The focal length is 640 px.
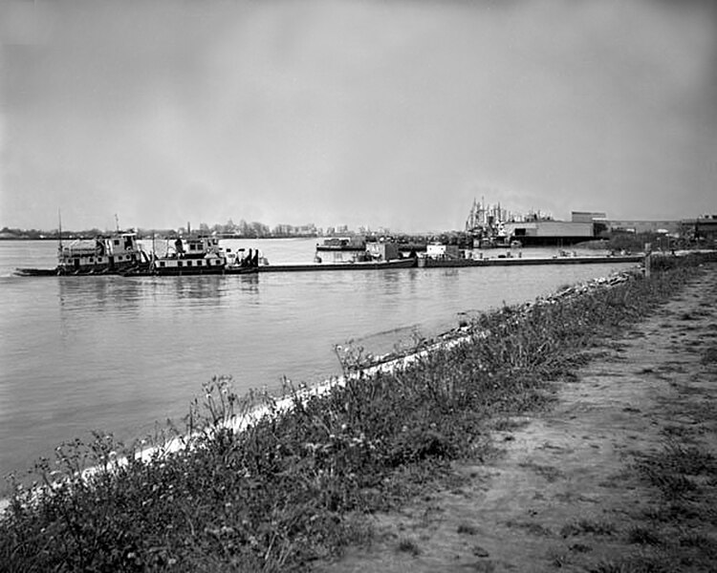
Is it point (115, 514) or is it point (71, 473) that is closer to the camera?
point (115, 514)

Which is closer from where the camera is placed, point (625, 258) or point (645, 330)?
point (645, 330)

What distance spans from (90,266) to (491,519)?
212 feet

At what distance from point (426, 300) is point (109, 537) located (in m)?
30.2

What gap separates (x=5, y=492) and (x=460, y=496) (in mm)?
5124

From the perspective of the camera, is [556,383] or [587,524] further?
[556,383]

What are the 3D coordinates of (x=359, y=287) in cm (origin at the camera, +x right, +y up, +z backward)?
(10, -10, -4372)

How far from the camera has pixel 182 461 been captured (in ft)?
17.2

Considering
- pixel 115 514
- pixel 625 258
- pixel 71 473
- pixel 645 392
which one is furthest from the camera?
pixel 625 258

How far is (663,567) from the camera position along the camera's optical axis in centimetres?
335

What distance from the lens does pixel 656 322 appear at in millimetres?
12461

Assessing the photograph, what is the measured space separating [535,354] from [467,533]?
5.12 meters

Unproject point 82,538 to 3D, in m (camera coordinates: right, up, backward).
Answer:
(-1.65, -1.50, -3.81)

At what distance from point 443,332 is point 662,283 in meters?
7.01

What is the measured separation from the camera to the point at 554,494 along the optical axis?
4.43 meters

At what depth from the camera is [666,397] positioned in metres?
6.86

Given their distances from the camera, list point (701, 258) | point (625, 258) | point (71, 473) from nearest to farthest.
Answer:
point (71, 473)
point (701, 258)
point (625, 258)

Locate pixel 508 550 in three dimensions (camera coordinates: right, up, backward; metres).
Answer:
(0.85, -1.50, -3.63)

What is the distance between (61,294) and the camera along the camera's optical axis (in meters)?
43.0

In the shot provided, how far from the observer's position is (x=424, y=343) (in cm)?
1230

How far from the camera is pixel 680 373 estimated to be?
7.96 m

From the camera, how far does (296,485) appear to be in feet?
15.0

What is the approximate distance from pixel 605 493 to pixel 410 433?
5.31 feet
